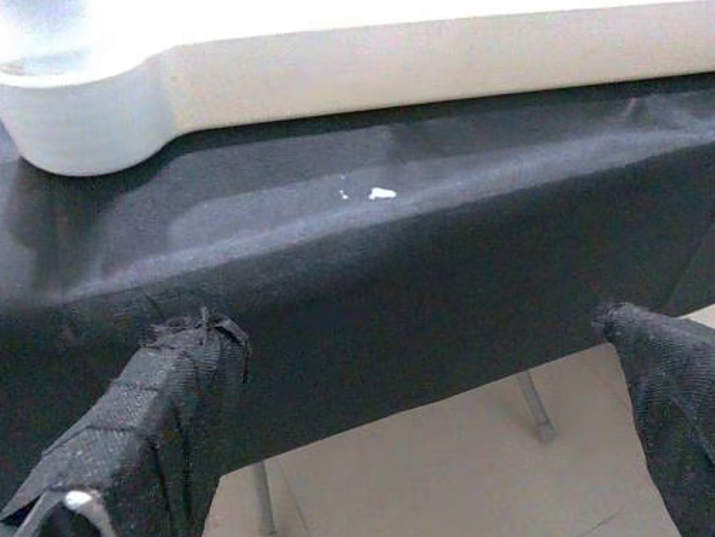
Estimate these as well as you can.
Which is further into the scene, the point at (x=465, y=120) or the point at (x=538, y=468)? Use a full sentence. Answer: Of the point at (x=465, y=120) and the point at (x=538, y=468), the one farther from the camera is the point at (x=538, y=468).
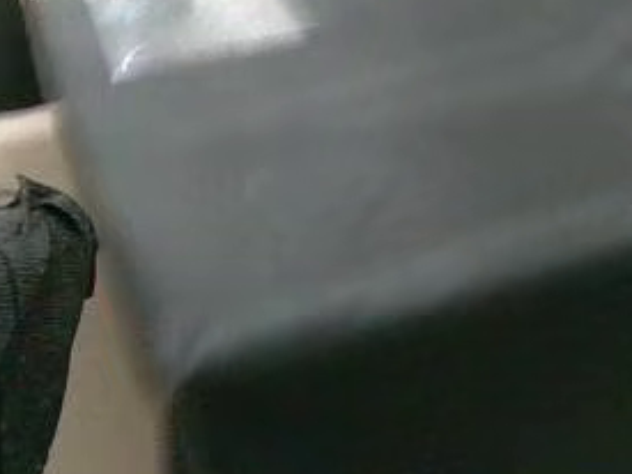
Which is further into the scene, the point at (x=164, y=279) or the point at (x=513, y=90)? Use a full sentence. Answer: Of the point at (x=164, y=279) and the point at (x=513, y=90), the one farther from the camera is the point at (x=513, y=90).
